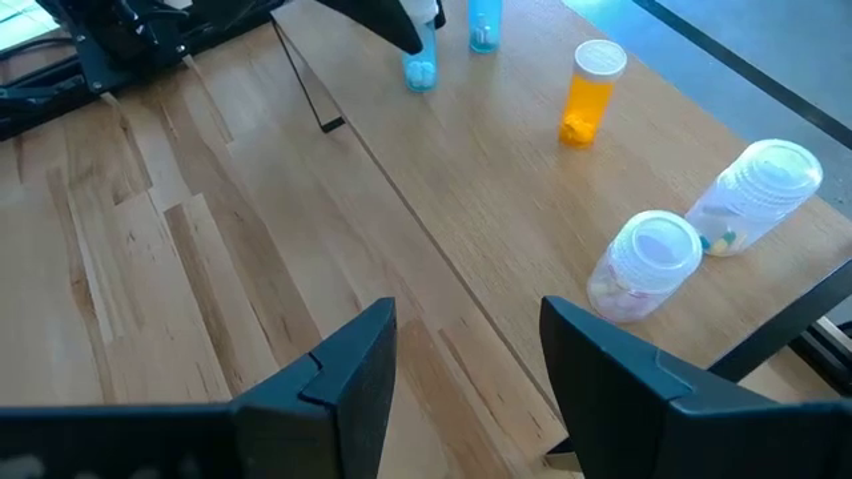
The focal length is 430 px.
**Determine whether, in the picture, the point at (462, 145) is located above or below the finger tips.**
Above.

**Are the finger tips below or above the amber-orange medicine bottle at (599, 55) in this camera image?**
Below.

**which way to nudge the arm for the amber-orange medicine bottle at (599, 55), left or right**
Right.

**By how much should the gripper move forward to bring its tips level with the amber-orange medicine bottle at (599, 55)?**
About 0.147 meters.

